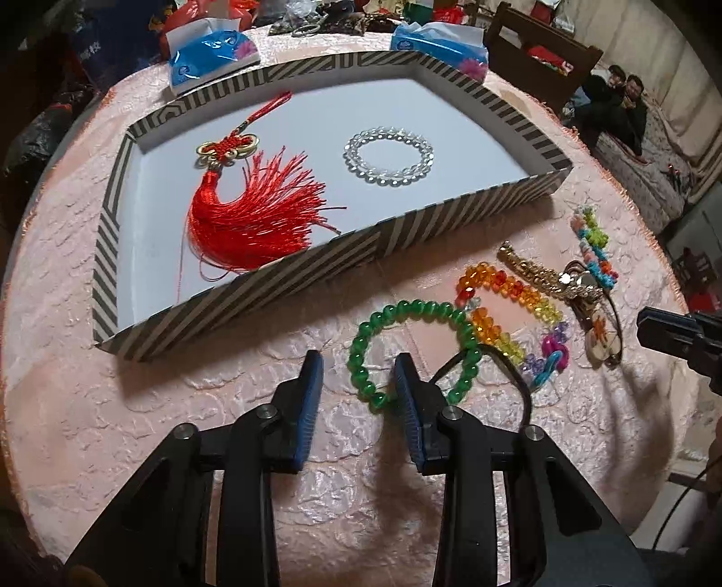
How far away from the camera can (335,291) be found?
0.461 ft

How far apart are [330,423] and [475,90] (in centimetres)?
30.4

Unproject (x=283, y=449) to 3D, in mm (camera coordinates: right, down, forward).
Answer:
(-19, 41, 64)

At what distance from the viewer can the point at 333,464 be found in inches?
4.25

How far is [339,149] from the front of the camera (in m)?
0.184

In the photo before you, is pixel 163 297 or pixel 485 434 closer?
pixel 485 434

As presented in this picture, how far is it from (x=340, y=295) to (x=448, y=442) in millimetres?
89

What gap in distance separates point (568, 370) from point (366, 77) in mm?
330

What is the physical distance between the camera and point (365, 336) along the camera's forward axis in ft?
0.428

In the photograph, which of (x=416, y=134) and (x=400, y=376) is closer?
(x=400, y=376)

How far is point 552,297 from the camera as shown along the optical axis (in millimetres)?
147

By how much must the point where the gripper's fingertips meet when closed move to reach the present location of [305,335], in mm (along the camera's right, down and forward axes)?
(-24, -16, 1)

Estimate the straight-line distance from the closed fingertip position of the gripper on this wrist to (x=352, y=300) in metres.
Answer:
0.033

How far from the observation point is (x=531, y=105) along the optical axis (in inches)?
10.46

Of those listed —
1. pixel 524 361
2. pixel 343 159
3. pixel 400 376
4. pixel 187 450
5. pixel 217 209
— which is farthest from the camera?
pixel 343 159

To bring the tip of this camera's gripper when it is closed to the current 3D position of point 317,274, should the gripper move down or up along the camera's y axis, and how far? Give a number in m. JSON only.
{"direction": "up", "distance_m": 0.045}

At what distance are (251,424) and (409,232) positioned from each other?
109 mm

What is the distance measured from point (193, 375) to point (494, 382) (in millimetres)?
153

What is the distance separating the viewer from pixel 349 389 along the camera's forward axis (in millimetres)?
122

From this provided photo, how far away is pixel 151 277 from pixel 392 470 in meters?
0.171

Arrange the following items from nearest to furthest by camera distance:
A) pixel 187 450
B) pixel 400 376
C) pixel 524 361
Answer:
pixel 187 450 → pixel 400 376 → pixel 524 361

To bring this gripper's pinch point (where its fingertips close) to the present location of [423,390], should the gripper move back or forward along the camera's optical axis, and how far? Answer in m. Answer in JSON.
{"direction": "back", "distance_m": 0.036}

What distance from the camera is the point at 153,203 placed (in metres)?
0.161

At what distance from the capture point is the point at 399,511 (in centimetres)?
9.9

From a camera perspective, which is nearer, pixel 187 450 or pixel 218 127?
pixel 187 450

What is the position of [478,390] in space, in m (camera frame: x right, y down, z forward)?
(0.061, 0.047, 0.124)

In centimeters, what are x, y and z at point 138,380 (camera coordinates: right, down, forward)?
(-12.2, 4.7, 11.4)
